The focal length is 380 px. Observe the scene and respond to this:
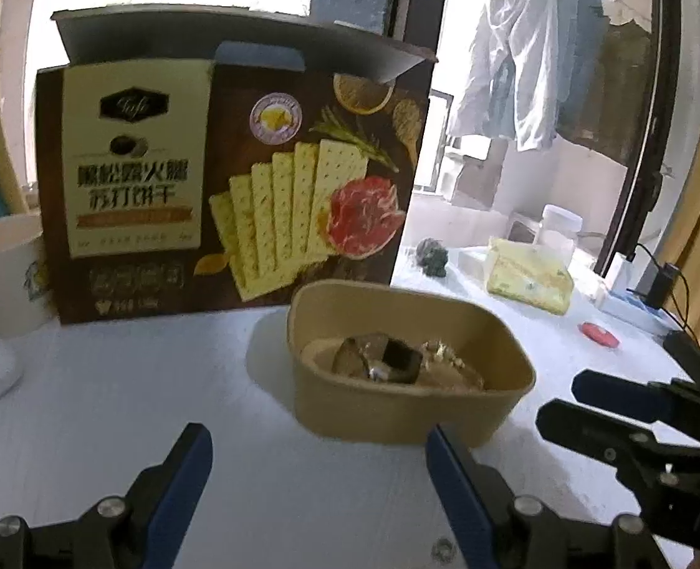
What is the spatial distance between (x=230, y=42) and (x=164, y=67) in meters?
0.049

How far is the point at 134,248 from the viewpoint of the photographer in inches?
10.46

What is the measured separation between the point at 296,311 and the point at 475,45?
5.446ft

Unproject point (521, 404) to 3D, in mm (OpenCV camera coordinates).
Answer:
(145, 96, 287)

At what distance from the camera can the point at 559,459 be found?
0.772 ft

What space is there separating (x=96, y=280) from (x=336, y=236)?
21.2 cm

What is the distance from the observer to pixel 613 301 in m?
0.489

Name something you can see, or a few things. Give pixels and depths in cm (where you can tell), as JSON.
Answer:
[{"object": "tan bowl", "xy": [472, 420], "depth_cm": 21.8}, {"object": "small ring", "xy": [444, 551]}, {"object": "white mug", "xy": [4, 272], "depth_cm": 21.1}, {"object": "tall cracker box", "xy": [229, 184], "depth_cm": 27.9}]

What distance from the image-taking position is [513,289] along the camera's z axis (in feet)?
1.507

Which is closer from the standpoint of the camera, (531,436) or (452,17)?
(531,436)

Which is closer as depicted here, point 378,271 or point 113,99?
point 113,99

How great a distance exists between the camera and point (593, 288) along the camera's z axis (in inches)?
21.79

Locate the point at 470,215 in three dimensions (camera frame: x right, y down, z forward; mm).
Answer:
(762, -445, 2324)

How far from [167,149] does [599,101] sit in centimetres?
163.5

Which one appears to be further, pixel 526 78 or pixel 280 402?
pixel 526 78

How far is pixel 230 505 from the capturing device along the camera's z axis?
0.168 m

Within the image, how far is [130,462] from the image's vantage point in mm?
173

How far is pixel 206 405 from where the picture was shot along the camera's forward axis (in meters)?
0.228
